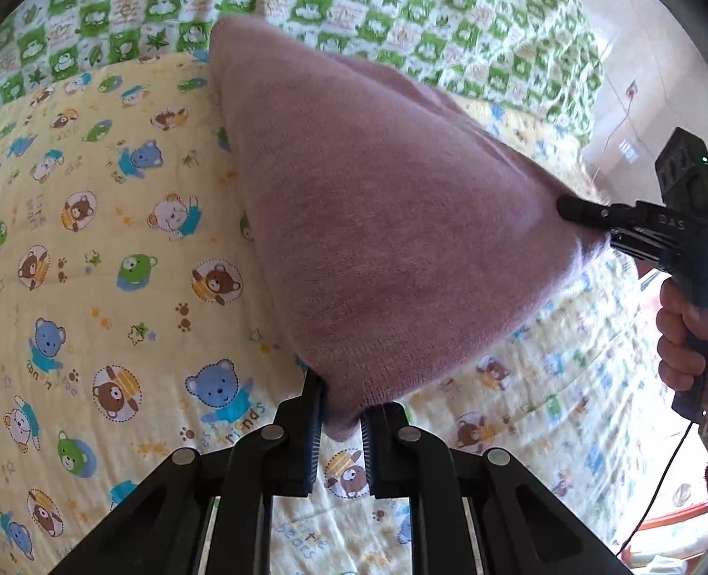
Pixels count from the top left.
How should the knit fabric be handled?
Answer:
Grip it gently by its edges and move slowly so the knit doesn't stretch or snag.
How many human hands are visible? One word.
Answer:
One
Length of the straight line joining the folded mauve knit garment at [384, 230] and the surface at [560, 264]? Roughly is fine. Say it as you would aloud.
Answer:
Eleven centimetres.
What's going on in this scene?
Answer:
Two black grippers are holding a mauve knit item by its edges above a bed. The bedding is pale yellow with cartoon animals, and a green and white patterned fabric lies at the far end. A person's hand is holding the device on the right.
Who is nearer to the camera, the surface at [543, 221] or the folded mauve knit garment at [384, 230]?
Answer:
The folded mauve knit garment at [384, 230].
